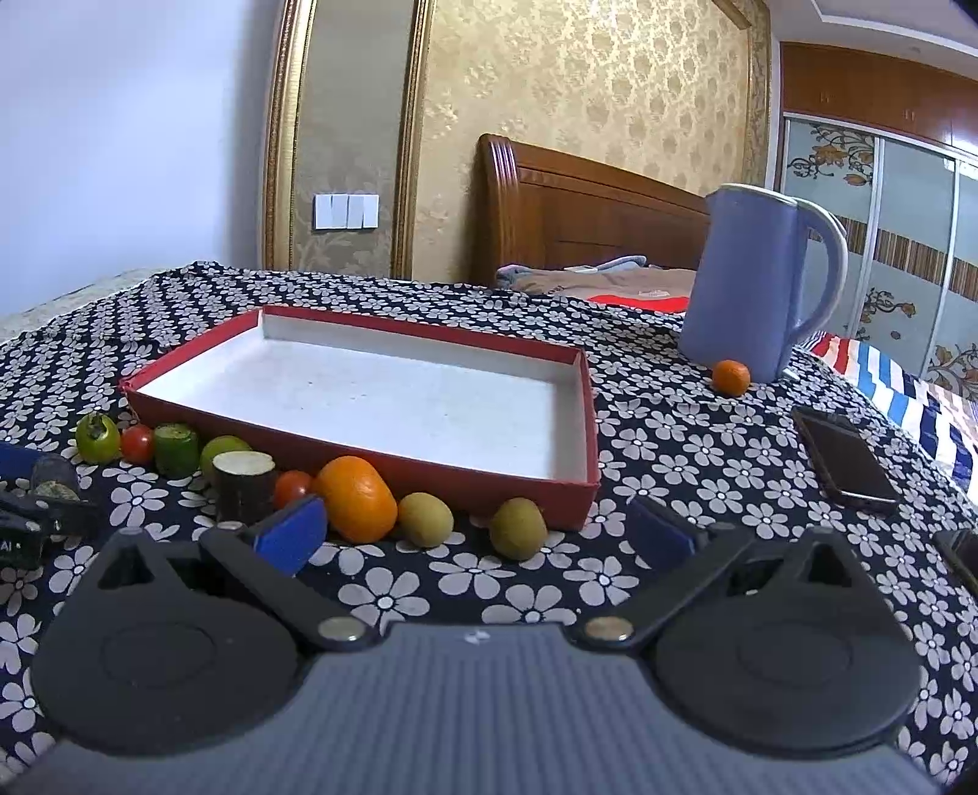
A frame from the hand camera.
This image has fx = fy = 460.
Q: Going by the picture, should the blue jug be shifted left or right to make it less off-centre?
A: Left.
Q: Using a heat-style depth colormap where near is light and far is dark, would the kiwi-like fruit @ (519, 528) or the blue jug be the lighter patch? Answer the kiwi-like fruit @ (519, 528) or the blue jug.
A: The kiwi-like fruit.
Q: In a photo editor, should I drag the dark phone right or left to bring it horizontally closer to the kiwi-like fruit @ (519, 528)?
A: Left.
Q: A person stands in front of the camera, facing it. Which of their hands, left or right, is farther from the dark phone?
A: Right.
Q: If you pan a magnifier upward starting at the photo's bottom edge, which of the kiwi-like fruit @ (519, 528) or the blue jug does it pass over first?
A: The kiwi-like fruit.
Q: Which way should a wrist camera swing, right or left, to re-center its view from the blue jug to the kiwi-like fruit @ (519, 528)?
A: Left.
